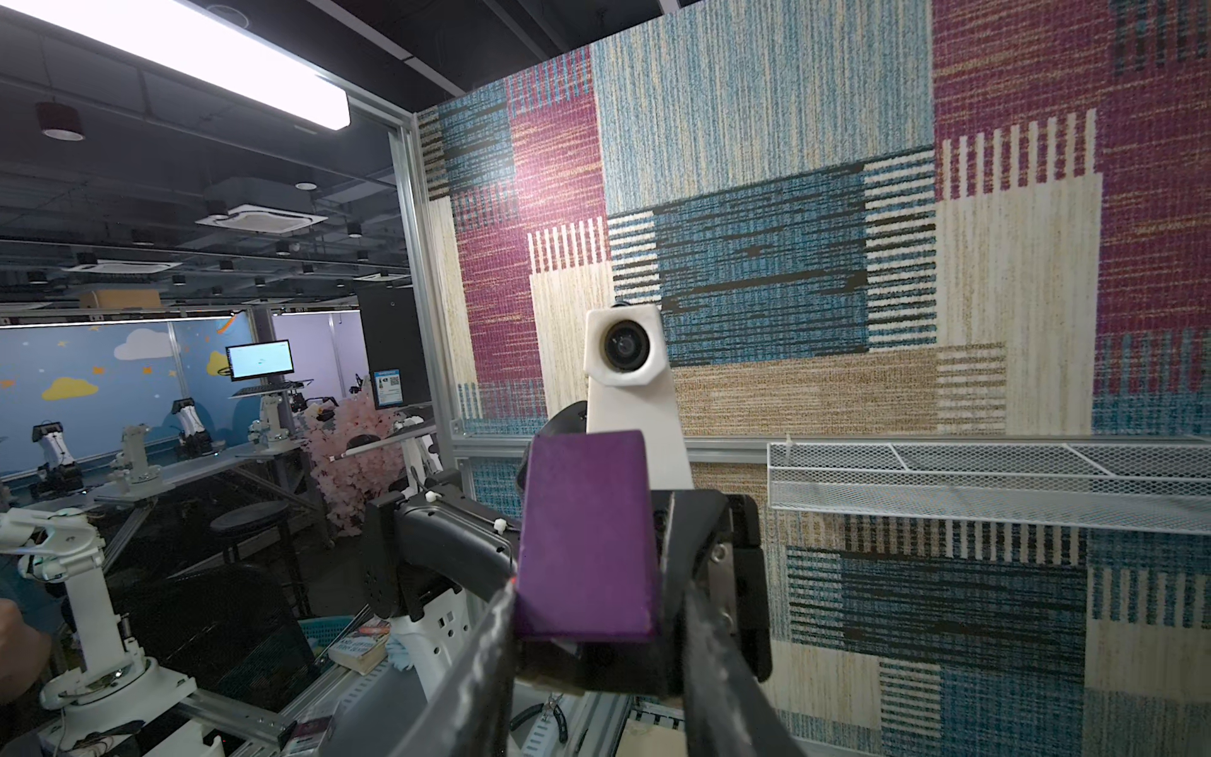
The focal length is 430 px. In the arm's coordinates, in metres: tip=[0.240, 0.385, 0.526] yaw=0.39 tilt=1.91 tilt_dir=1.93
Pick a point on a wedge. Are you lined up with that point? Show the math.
Wedge: at (588, 544)
Going straight down, the gripper lands at: (593, 615)
Offset right in the image: about 0.000 m
Offset up in the image: about 0.003 m
Image right, in the arm's axes = (cos(yaw), sin(yaw)) = (cos(0.39), sin(0.39)) = (0.925, 0.380)
Image up, in the arm's axes = (-sin(yaw), cos(yaw)) = (-0.380, 0.925)
Move = offset right * image right + offset up * image up = 0.000 * (0.925, 0.380) + 0.003 * (-0.380, 0.925) = (-0.001, 0.003) m
New position = tip + move = (0.240, 0.385) + (-0.001, 0.003) = (0.239, 0.388) m
Distance to move = sqrt((-0.001)^2 + 0.003^2) = 0.003 m
Lined up (within 0.02 m)? 0.003 < 0.02, so yes
